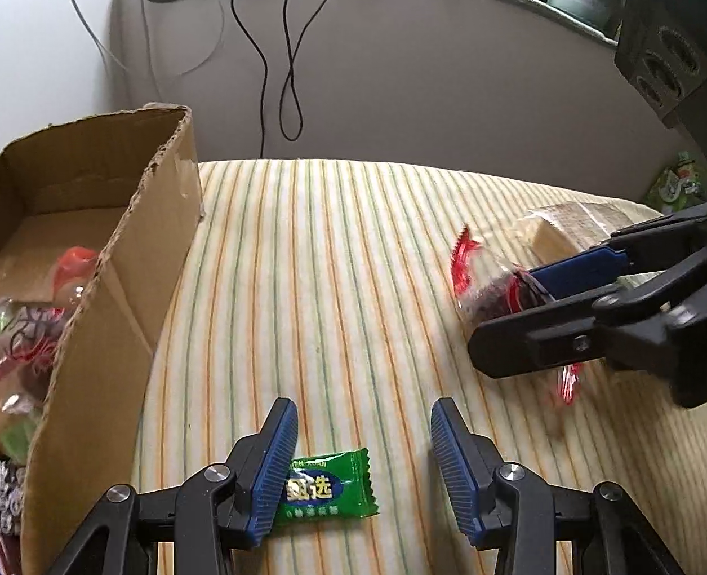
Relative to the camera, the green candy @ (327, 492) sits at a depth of 99 mm.
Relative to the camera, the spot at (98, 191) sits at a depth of 166 mm.
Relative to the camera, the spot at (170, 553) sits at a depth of 79 mm.
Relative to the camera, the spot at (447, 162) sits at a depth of 579 mm.
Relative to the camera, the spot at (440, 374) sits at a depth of 139 mm.
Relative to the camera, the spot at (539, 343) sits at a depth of 85 mm.
